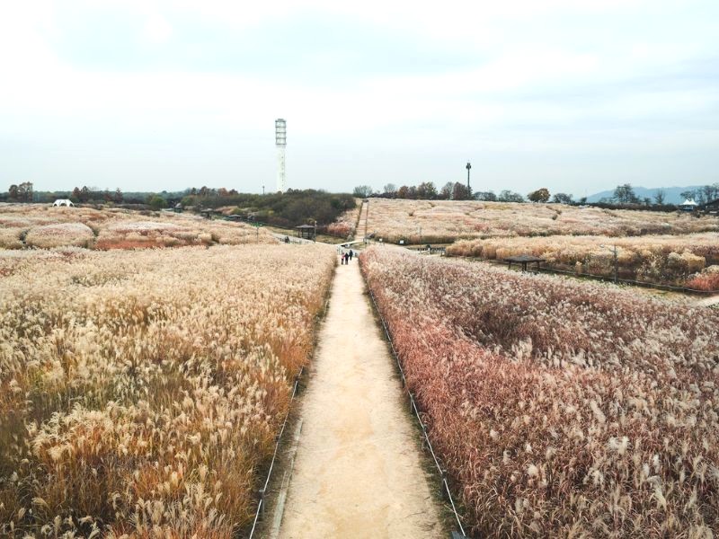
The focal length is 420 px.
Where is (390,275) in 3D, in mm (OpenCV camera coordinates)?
(1742, 328, 23344)

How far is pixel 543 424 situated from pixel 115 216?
264 ft

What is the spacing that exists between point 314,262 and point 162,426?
944 inches

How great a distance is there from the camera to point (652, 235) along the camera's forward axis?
2398 inches

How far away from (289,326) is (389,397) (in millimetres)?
3891

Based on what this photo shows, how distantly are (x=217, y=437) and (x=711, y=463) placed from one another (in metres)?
6.60

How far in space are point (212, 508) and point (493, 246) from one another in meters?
43.8

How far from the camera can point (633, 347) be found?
1062 cm

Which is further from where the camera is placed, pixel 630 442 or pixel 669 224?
pixel 669 224

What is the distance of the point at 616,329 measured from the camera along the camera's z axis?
12.9 meters

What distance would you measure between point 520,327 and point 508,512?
8824 millimetres

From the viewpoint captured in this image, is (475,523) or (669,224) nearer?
(475,523)

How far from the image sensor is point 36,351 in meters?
8.20

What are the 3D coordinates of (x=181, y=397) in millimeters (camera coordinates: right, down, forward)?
(-3039, 2181, 7078)

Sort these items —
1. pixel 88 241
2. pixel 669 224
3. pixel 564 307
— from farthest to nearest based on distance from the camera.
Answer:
1. pixel 669 224
2. pixel 88 241
3. pixel 564 307

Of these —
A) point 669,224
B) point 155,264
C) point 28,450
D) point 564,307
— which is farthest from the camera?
point 669,224

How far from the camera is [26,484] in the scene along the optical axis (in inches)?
198

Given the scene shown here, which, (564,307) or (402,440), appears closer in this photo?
(402,440)

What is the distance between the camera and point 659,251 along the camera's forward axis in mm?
34250

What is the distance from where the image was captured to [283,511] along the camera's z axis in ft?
18.7

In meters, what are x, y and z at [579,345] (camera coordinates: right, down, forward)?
(5.93, 2.05, 11.21)

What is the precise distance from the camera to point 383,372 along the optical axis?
11.3 meters

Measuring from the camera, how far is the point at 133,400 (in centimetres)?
696
